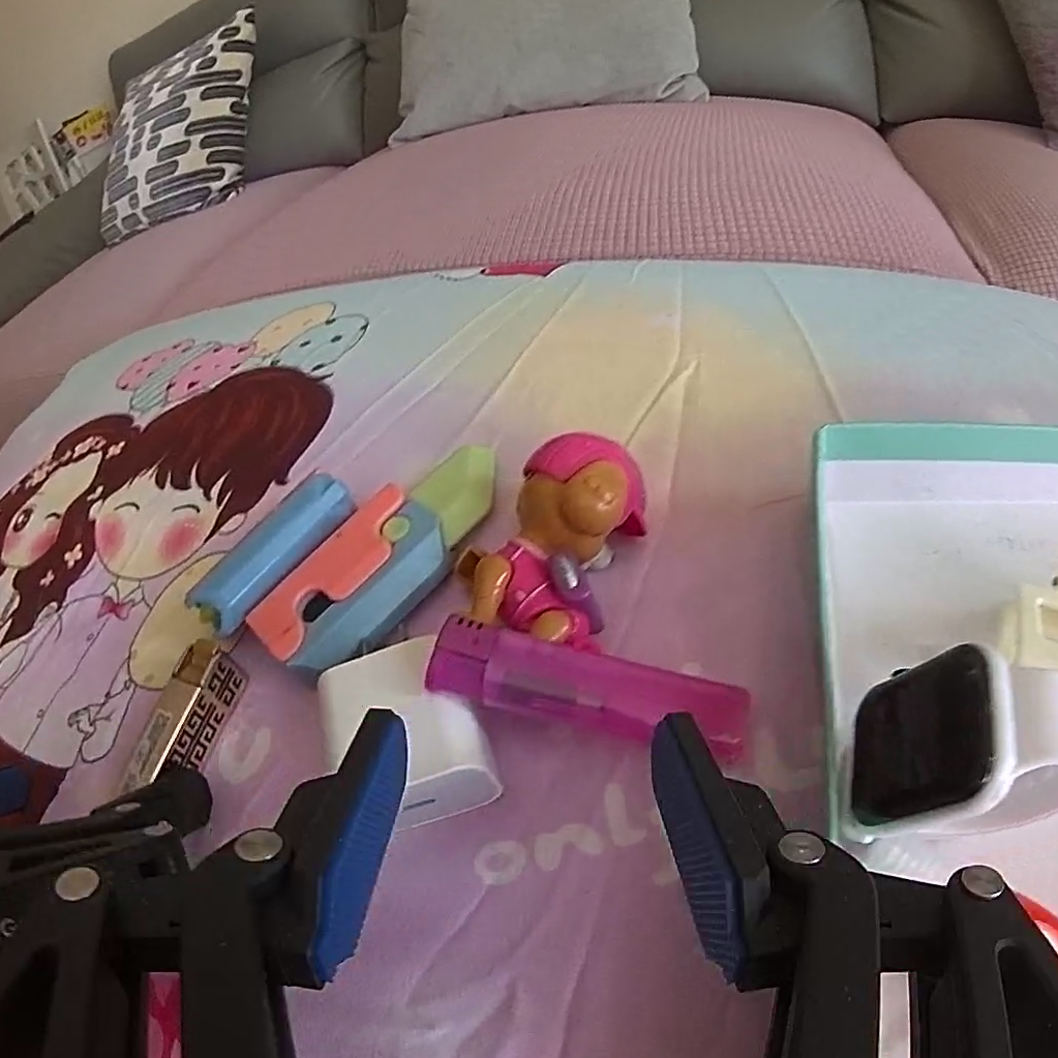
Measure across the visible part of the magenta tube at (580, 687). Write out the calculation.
Physical size ≈ 7.9 cm
Opposite edges: (433, 651), (746, 729)
Size in the image = √((746 - 433)² + (729 - 651)²) = 323 px
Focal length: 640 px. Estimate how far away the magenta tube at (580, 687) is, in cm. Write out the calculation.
Distance from the camera = focal length × physical size / size in the image = 640 × 7.9 / 323 = 15.7 cm
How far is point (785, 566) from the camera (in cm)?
18.1
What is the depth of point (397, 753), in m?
0.11
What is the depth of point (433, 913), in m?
0.14
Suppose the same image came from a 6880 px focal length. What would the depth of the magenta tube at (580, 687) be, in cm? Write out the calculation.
Distance from the camera = focal length × physical size / size in the image = 6880 × 7.9 / 323 = 168.3 cm
